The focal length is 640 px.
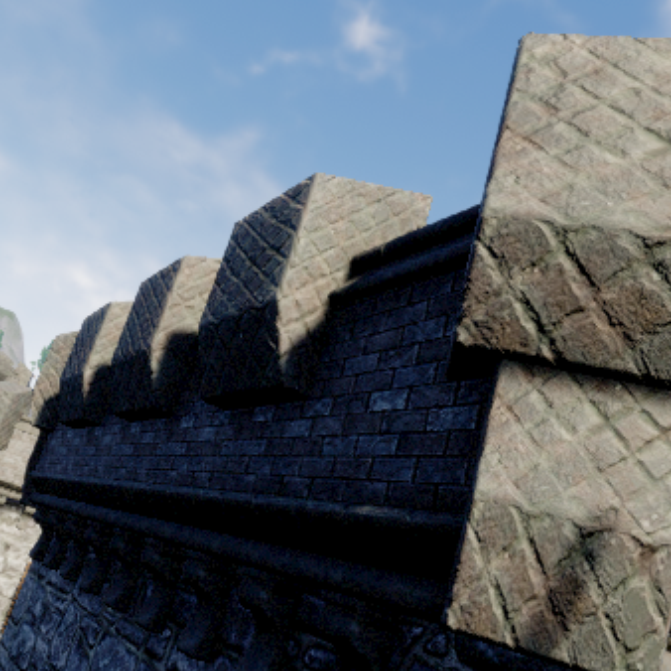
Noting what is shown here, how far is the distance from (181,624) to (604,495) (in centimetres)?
427

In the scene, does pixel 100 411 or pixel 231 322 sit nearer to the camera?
pixel 231 322

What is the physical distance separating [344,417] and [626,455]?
1812 millimetres

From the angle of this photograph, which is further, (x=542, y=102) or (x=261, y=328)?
(x=261, y=328)

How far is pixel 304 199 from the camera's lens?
5.21 meters

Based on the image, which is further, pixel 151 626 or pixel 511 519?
pixel 151 626

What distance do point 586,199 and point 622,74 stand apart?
0.78 m

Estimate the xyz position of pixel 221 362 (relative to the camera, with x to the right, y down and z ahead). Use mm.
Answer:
(-1020, 243, 5445)

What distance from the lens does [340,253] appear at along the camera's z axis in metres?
5.28

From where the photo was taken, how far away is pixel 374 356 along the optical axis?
175 inches

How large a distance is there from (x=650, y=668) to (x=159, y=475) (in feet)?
15.5

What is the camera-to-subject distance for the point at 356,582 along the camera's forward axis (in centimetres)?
370

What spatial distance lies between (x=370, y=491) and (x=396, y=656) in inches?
39.2

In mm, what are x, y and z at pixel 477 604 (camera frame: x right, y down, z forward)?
(638, 1255, 2987)

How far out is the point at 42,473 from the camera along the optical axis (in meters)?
9.96

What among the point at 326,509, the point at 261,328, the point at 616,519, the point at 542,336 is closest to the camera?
the point at 616,519

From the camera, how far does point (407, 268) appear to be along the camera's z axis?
446 cm

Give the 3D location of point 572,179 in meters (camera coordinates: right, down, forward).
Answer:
(1.11, -0.74, 3.35)

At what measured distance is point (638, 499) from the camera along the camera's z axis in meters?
3.01

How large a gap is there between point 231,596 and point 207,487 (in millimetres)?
963

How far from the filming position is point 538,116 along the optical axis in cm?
353

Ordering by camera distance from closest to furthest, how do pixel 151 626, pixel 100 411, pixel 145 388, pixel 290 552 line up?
pixel 290 552 → pixel 151 626 → pixel 145 388 → pixel 100 411

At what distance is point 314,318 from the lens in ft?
16.4
